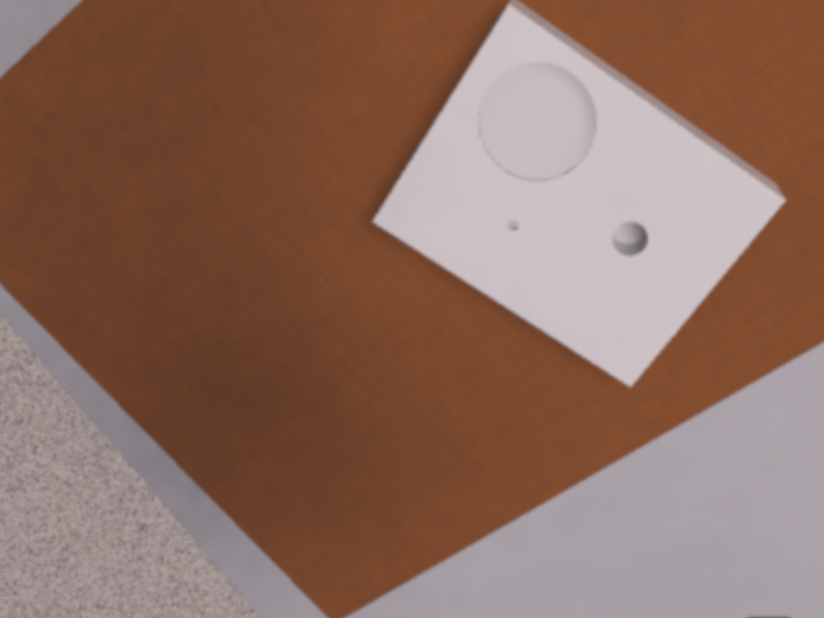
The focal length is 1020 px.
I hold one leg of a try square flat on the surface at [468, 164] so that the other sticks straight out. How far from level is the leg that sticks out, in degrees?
90
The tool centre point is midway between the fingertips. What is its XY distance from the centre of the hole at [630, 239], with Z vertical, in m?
0.041
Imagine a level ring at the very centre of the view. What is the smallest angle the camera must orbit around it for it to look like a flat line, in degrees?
65
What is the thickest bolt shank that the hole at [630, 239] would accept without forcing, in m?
0.014
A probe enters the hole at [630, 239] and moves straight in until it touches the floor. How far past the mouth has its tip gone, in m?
0.015
